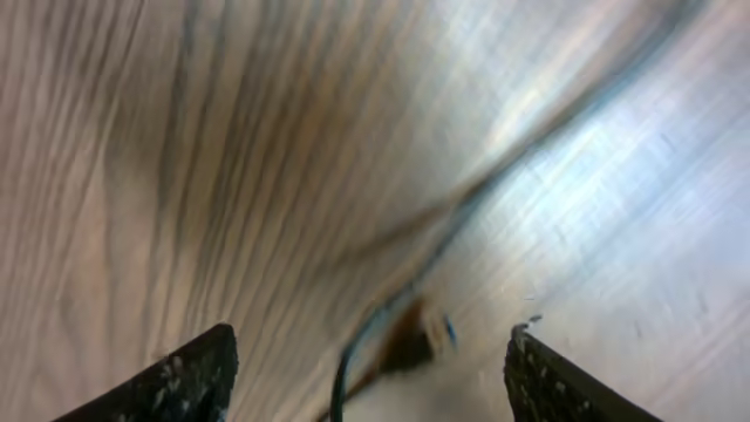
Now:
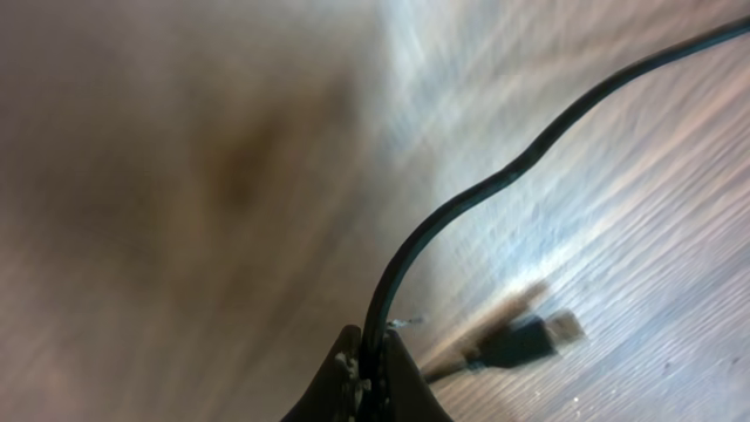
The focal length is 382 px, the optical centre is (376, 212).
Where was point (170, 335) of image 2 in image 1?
[119, 356]
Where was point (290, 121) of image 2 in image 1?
[141, 197]
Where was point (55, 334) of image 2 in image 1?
[39, 364]
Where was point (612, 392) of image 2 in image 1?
hidden
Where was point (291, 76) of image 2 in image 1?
[129, 165]
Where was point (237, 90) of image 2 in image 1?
[94, 182]
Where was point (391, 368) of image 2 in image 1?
on the gripper
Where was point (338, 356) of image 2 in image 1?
on the gripper
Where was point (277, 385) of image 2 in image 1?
hidden
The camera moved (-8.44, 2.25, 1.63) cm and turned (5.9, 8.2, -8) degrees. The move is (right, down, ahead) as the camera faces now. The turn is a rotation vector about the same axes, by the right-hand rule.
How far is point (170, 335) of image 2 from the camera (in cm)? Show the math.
In image 1: (119, 356)
Lens distortion: small
Corrected for the turn = (119, 356) rotated by (-5.9, -8.2, 8) degrees = (-9, 376)
Shift in x = -9 - 170 = -179 px
Pixels from centre = -9 - 376 = -385 px
Depth = (focal length * move right - pixels from centre * move ahead) / shift = (382 * (-8.44) - (-385) * 1.63) / (-179) = (-3224.08 - (-627.55)) / (-179) = -2596.53 / (-179) = 14.5 cm
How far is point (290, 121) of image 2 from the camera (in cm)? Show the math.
In image 1: (141, 197)
Lens distortion: small
Corrected for the turn = (141, 197) rotated by (-5.9, -8.2, 8) degrees = (61, 197)
Shift in x = 61 - 290 = -229 px
Pixels from centre = 61 - 376 = -315 px
Depth = (focal length * move right - pixels from centre * move ahead) / shift = (382 * (-8.44) - (-315) * 1.63) / (-229) = (-3224.08 - (-513.45)) / (-229) = -2710.63 / (-229) = 11.8 cm
